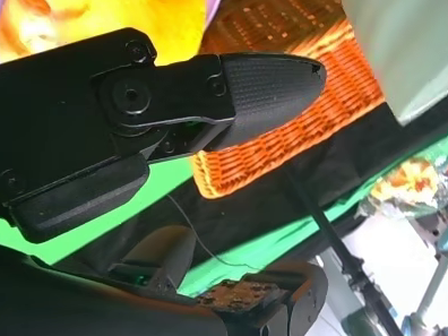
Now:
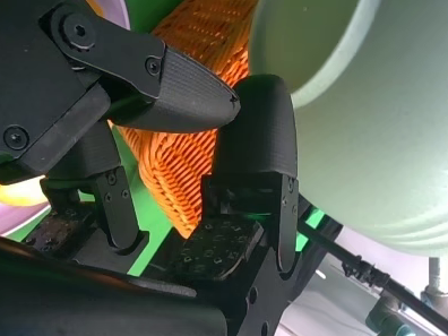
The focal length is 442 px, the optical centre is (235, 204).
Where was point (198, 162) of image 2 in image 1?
hidden
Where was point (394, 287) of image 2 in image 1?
[379, 306]
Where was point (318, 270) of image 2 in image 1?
[318, 257]
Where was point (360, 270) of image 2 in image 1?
[355, 279]
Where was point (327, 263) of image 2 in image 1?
[330, 253]
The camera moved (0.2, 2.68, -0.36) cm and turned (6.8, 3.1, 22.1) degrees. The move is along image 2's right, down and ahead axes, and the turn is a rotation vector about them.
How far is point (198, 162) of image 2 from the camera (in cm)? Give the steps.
Same point in image 1: hidden, so can't triangulate
Depth ≈ 46.4 cm
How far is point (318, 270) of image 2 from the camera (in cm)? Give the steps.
Same point in image 1: (318, 257)
Lens distortion: small
Without the rotation = (318, 257) rotated by (-6.8, -3.1, -22.1) degrees = (319, 278)
Disparity in y = 278 - 270 = 8 px, too small to triangulate
Depth ≈ 174.7 cm
